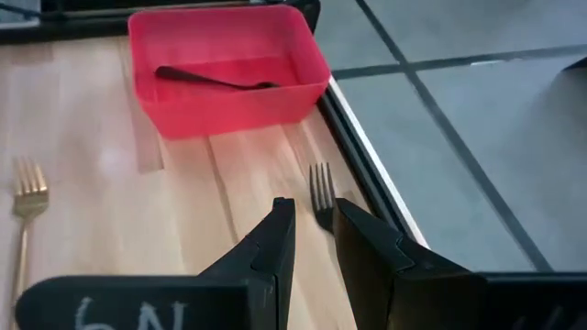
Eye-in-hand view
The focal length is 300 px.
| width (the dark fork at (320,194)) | 2.6 cm |
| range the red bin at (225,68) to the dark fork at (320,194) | 20.0 cm |
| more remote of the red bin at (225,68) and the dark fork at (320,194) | the red bin |
